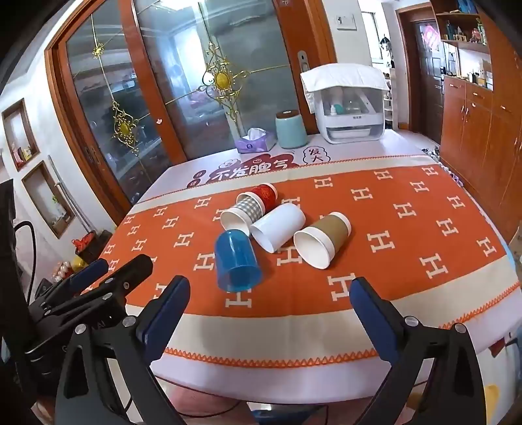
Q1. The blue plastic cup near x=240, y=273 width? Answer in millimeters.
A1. ~65 millimeters

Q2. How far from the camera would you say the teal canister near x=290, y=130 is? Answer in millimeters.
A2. ~657 millimeters

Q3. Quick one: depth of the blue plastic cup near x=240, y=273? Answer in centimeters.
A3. ~30.5 centimeters

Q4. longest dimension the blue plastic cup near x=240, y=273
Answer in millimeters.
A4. ~108 millimeters

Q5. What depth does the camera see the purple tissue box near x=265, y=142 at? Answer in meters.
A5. ~0.718 meters

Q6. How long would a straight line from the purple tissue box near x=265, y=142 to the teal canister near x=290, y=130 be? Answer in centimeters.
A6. ~11.2 centimeters

